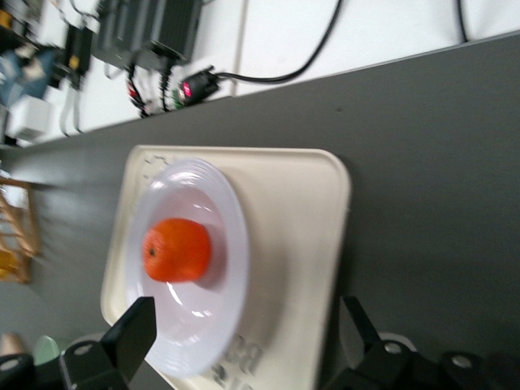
Prompt: Is the orange at x=175, y=245 more than 3.4 centimeters wide from edge to edge?
A: No B: Yes
Response: B

Prompt: To be placed on the tray at x=293, y=191, does the plate at x=199, y=312 have to go down or up in the frame?
A: up B: down
Response: A

Prompt: right or left: to end up in the horizontal centre of the frame, which way does the orange at x=175, y=245 move?
A: right B: left
Response: A

